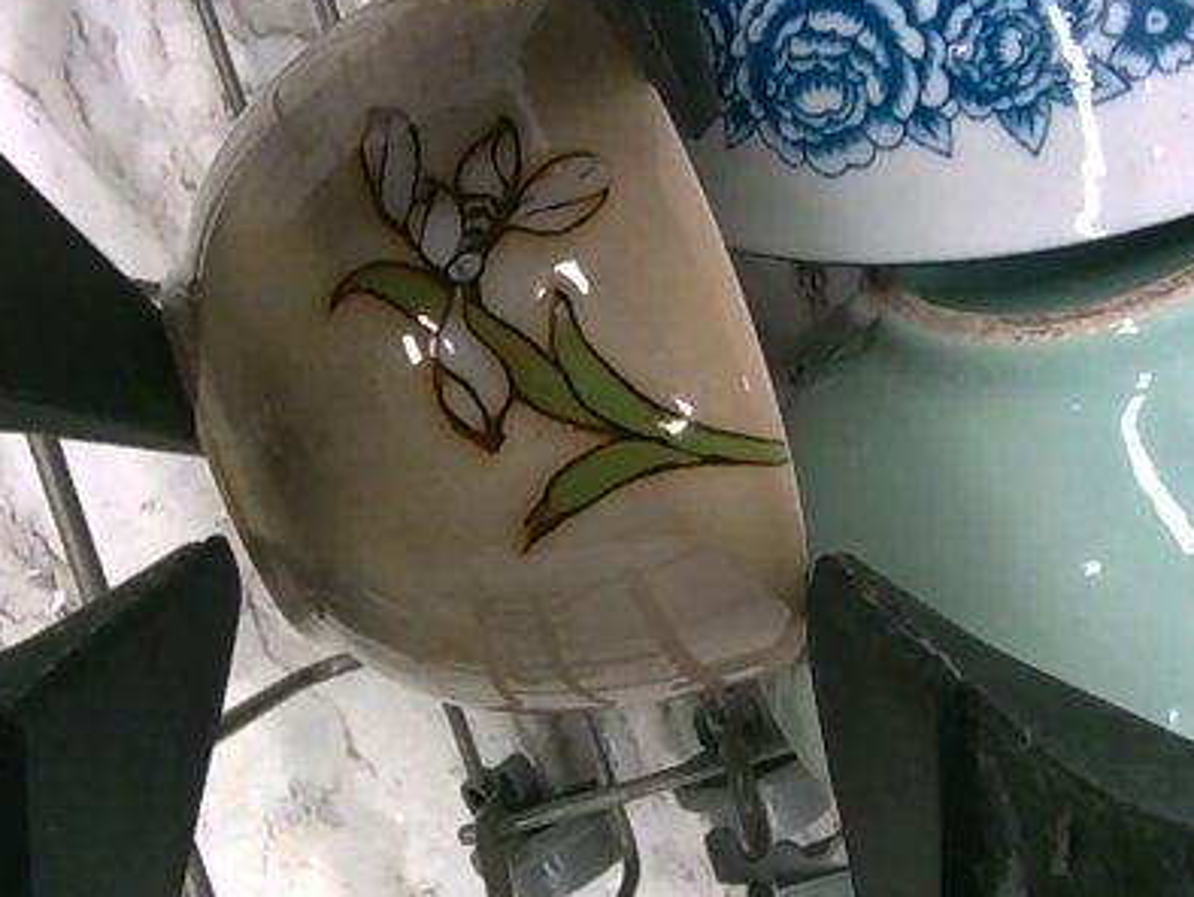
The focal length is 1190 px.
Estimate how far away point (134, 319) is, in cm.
15.4
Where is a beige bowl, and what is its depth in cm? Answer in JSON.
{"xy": [495, 440], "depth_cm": 13.2}
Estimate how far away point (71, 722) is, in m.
0.10
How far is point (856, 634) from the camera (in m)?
0.12
